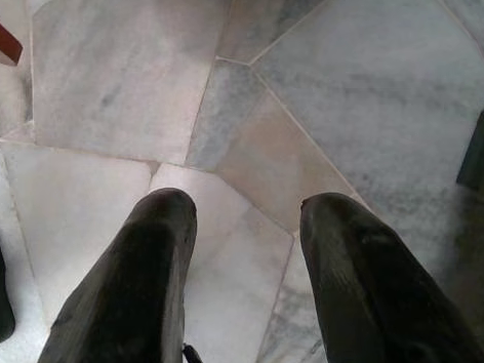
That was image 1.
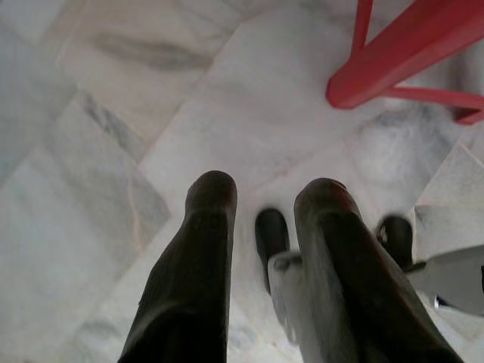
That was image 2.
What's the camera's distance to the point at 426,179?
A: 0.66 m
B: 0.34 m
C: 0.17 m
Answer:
A: 0.66 m
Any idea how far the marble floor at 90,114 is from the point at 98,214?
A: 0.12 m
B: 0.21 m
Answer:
B: 0.21 m
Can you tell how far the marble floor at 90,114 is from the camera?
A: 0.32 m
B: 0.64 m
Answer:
B: 0.64 m
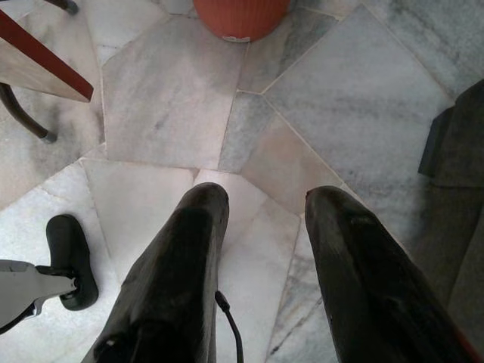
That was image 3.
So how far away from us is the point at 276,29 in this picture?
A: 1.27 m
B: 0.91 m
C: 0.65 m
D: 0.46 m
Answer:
C: 0.65 m
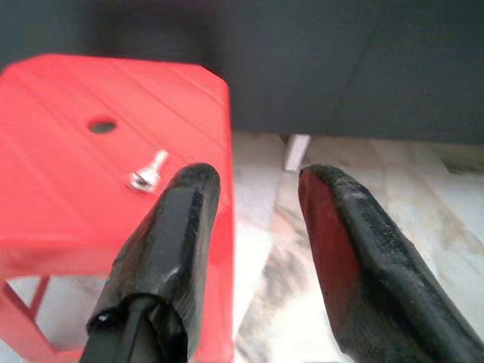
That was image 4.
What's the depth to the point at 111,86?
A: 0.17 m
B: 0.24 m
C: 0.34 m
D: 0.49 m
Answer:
C: 0.34 m
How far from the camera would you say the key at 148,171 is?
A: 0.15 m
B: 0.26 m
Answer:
B: 0.26 m
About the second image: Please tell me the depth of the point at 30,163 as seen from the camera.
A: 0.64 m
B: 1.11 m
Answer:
A: 0.64 m
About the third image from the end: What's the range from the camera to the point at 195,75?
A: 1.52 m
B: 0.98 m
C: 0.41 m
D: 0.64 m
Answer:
D: 0.64 m
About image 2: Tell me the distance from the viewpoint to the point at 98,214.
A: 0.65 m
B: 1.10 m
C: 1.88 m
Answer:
A: 0.65 m
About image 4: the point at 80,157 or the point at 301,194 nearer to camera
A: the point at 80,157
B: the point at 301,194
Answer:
B: the point at 301,194
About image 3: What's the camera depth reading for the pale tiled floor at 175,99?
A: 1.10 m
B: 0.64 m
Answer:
B: 0.64 m
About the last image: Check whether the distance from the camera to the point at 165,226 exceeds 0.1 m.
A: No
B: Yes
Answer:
A: No
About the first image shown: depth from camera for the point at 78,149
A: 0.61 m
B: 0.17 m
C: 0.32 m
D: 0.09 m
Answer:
A: 0.61 m
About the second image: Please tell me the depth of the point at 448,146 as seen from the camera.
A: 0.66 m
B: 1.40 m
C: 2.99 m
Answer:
A: 0.66 m
